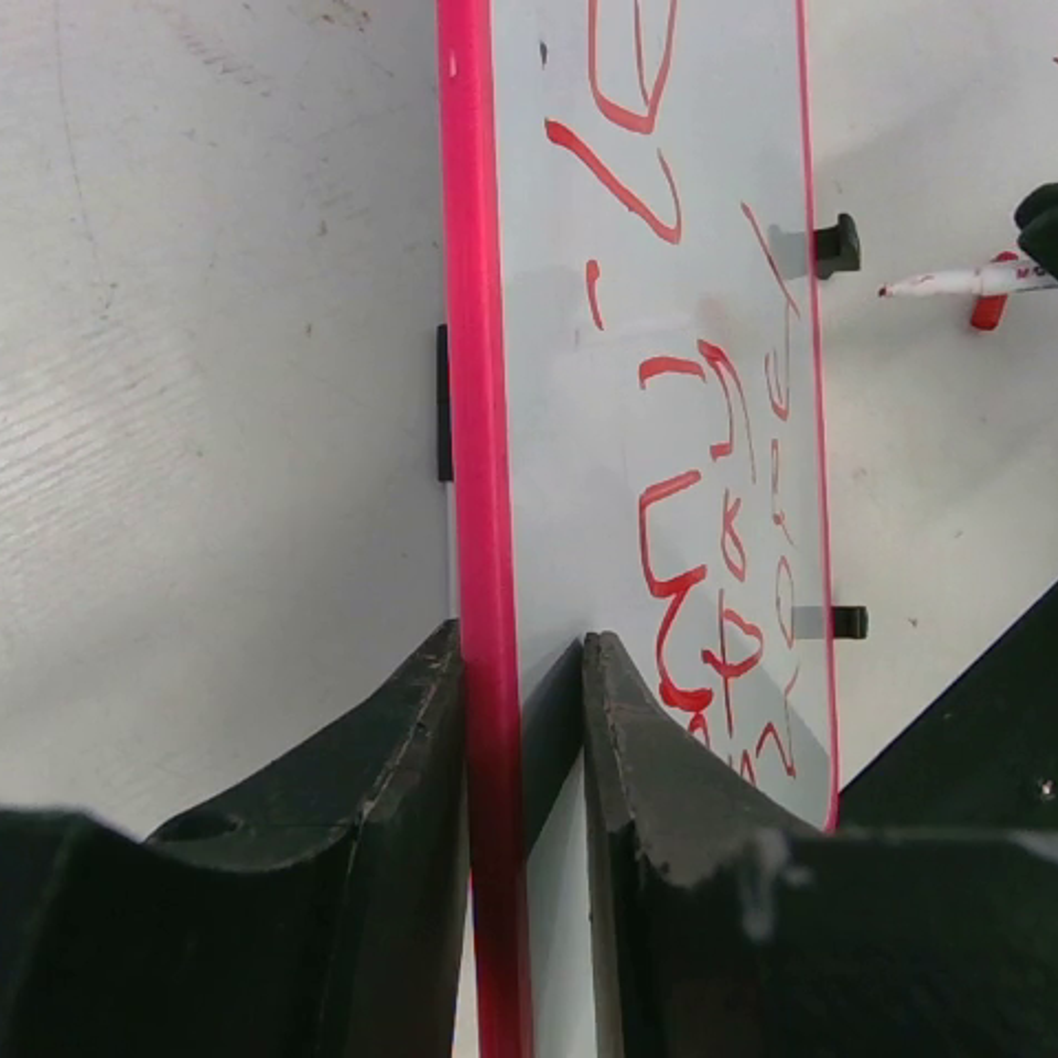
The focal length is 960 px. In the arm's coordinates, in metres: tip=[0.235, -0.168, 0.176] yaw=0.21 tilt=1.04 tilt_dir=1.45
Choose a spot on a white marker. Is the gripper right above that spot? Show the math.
White marker: pixel (1003, 276)
Going straight down, the gripper lands at: (288, 626)
Error right in the picture ≈ 0.192 m
Error up in the picture ≈ 0.111 m
Picture right, in the arm's axes = (cos(yaw), sin(yaw)) = (cos(0.21), sin(0.21)) = (0.978, 0.208)
Picture up, in the arm's axes = (-sin(yaw), cos(yaw)) = (-0.208, 0.978)
Move = error right × picture right + error up × picture up = 0.192 × (0.978, 0.208) + 0.111 × (-0.208, 0.978) = (0.165, 0.148) m
Target = tip + move = (0.235, -0.168) + (0.165, 0.148) = (0.400, -0.020) m
Length of the move = √(0.165² + 0.148²) = 0.222 m
Lined up (within 0.02 m)? 0.222 ≥ 0.02, so no
